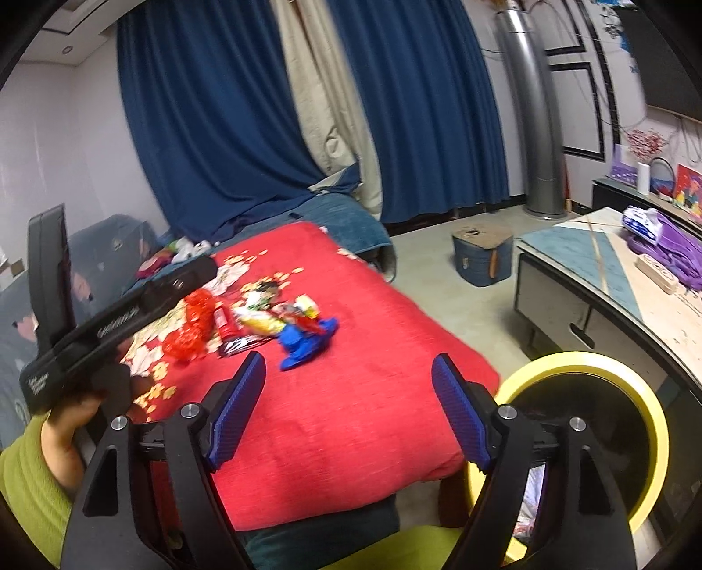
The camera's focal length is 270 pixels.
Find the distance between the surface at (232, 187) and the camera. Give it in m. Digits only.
1.551
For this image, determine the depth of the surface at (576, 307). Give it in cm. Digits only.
51.5
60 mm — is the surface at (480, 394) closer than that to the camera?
nope
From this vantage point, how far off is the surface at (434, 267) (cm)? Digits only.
152.3
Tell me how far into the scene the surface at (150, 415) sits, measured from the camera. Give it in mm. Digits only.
243
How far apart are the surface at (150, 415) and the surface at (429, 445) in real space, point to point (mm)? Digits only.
324
